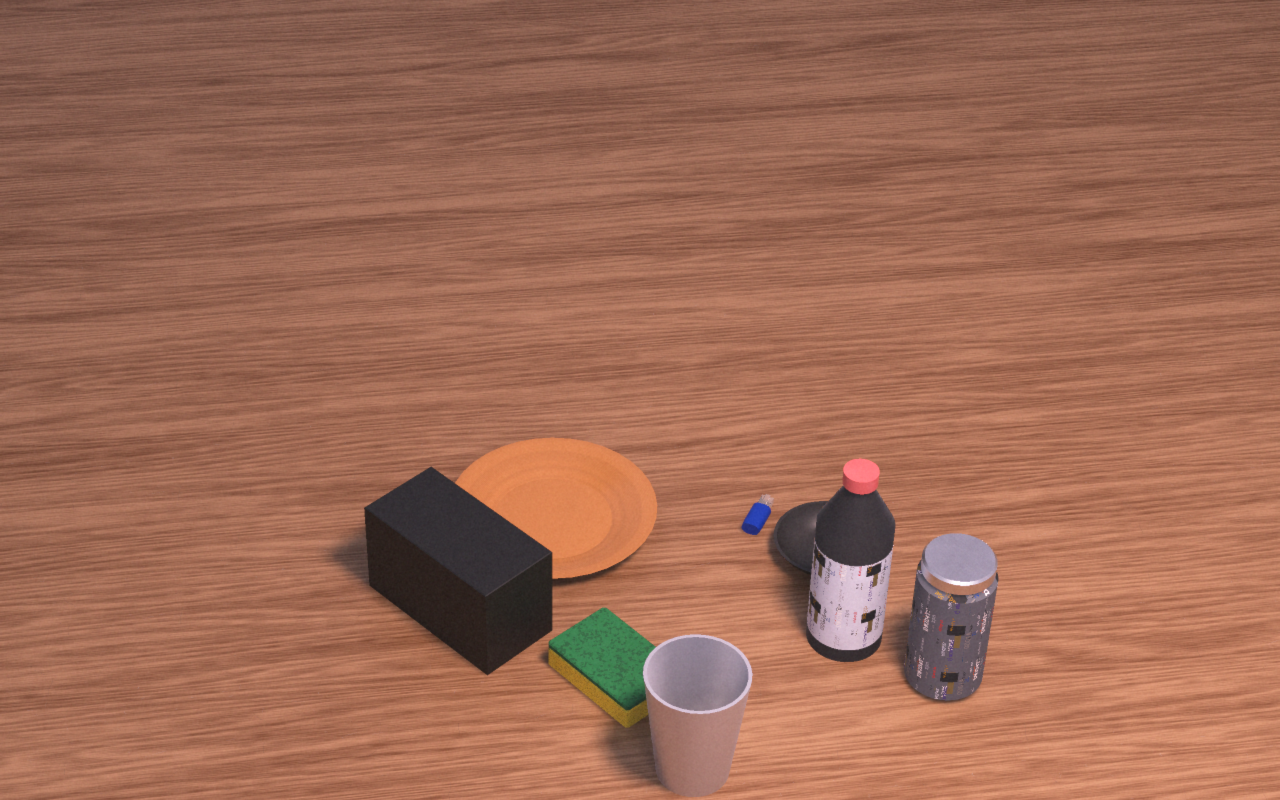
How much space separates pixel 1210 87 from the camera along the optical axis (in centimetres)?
283.4

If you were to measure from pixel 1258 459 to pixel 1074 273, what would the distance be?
0.33m

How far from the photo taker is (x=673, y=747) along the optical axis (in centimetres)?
193.6

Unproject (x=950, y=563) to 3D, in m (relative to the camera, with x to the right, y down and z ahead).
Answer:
(0.257, 0.135, 1.993)

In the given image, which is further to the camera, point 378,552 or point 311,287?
point 311,287

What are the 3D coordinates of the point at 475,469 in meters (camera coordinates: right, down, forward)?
(-0.154, 0.065, 2.257)

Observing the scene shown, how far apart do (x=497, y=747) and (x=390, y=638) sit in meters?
0.16

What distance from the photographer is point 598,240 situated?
257.2 centimetres

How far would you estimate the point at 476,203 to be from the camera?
2619 millimetres

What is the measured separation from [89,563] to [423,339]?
0.43 metres

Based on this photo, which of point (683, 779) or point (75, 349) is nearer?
point (683, 779)

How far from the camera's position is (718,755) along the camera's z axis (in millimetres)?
1944

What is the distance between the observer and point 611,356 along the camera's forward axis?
242.0 centimetres

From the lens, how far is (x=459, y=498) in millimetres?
2109

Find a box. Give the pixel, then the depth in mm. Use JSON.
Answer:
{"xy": [459, 569], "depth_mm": 2040}

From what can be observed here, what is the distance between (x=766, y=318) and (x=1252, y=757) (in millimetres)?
704

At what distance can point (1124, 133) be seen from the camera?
275.4cm

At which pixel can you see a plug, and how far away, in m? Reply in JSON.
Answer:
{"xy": [758, 515], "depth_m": 2.223}
